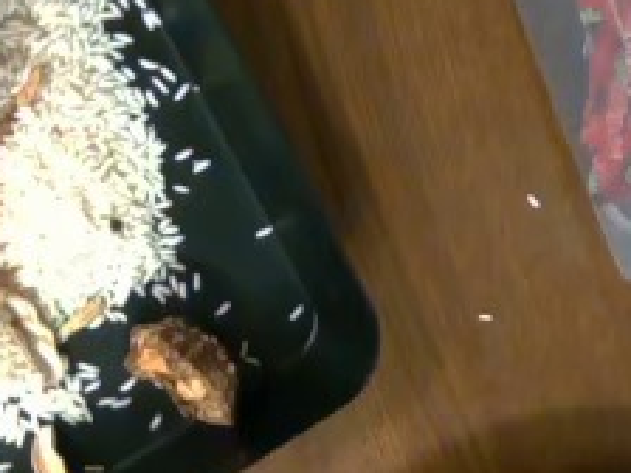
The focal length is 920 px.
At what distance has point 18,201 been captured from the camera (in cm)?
29.8

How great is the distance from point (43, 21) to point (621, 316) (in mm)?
249

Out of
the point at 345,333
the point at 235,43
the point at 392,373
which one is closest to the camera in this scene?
the point at 235,43

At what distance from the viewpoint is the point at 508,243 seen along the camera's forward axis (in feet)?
1.181

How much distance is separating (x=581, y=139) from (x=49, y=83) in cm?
19.4

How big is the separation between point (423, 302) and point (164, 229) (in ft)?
0.337

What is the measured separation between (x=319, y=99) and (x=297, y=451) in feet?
0.427

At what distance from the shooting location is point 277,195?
0.317 meters

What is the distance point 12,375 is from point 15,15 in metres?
0.113

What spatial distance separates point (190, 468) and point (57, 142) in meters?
0.118

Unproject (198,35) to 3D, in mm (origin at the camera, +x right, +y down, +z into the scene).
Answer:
(-37, -64, 307)

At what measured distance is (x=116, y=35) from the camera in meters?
0.307

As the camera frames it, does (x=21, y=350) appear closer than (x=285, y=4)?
Yes

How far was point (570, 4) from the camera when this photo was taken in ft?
1.061

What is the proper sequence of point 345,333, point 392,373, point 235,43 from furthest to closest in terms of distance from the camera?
point 392,373 → point 345,333 → point 235,43

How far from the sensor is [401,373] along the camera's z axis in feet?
1.151

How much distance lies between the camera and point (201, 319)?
32.4 centimetres

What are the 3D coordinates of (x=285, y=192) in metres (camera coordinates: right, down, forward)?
(-0.009, -0.014, 0.314)

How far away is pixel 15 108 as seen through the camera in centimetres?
29.5

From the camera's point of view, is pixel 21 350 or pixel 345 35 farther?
pixel 345 35

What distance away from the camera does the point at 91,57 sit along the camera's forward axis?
0.998ft

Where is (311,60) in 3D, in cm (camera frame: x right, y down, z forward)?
(-0.1, -6.1, 33.3)
